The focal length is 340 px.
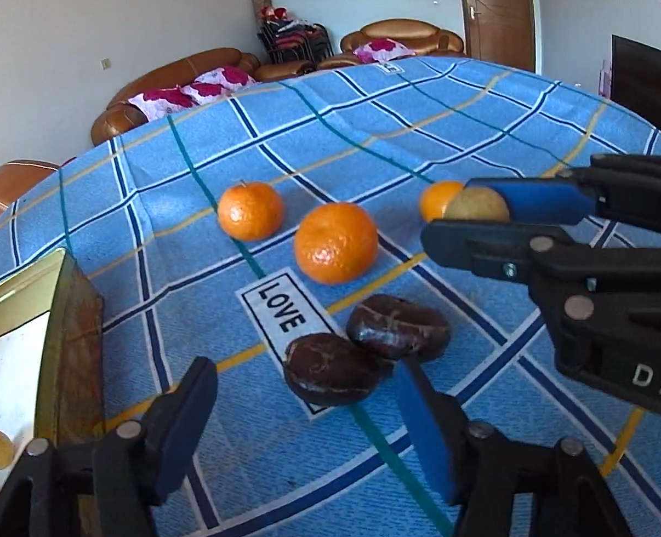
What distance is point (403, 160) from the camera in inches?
11.46

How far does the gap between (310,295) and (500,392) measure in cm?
11.4

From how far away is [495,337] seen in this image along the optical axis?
150mm

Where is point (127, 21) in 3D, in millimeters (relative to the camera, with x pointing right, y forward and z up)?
(-1682, 1890, 2174)

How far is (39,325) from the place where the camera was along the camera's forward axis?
0.620ft

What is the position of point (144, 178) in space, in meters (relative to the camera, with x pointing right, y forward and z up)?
(-0.194, 0.305, 0.096)

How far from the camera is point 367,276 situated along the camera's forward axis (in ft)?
0.635

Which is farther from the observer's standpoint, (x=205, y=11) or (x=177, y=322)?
(x=205, y=11)

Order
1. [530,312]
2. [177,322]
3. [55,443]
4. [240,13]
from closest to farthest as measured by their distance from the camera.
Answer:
[55,443] → [530,312] → [177,322] → [240,13]

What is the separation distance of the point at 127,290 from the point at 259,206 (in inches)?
4.65

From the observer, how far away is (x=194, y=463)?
12.0cm

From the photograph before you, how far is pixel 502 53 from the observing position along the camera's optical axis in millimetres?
3055

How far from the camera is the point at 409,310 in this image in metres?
0.129

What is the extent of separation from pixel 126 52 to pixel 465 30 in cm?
362.2

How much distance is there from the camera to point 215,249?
23.6 cm

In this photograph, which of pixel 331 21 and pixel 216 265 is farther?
pixel 331 21

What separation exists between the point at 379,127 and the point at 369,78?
10.9cm

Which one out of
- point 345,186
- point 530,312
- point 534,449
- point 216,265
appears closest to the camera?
point 534,449

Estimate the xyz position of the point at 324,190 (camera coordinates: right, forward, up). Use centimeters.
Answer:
(-0.5, 27.3, 6.4)

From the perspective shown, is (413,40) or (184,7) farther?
(413,40)

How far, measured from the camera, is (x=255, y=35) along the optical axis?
11.188 feet

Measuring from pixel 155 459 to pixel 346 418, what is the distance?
0.089m

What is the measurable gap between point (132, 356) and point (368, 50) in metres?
3.525
